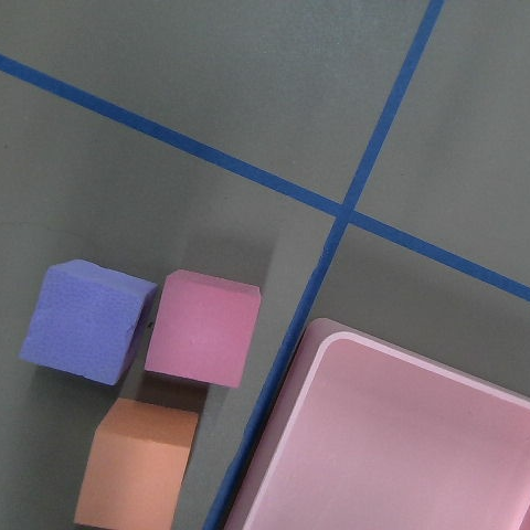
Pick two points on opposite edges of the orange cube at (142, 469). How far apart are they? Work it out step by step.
Physical size ~ 5.8 cm
Edge pixels: (90, 456), (181, 479)
Size in the image = sqrt((181 - 90)**2 + (479 - 456)**2) = 94 px
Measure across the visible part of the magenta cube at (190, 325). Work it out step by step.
Physical size ~ 5.9 cm
Edge pixels: (156, 318), (251, 339)
Size in the image = sqrt((251 - 156)**2 + (339 - 318)**2) = 97 px
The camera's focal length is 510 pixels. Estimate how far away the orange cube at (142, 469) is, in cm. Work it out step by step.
Distance = focal length * physical size / size in the image = 510 * 5.8 / 94 = 31.5 cm
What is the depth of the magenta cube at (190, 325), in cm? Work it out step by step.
Distance = focal length * physical size / size in the image = 510 * 5.9 / 97 = 31.0 cm
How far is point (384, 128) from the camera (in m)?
0.373
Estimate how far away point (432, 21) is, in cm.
37.1
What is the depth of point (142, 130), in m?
0.356
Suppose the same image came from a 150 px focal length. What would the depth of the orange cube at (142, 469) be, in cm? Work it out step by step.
Distance = focal length * physical size / size in the image = 150 * 5.8 / 94 = 9.3 cm
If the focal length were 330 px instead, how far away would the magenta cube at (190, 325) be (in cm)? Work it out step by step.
Distance = focal length * physical size / size in the image = 330 * 5.9 / 97 = 20.1 cm
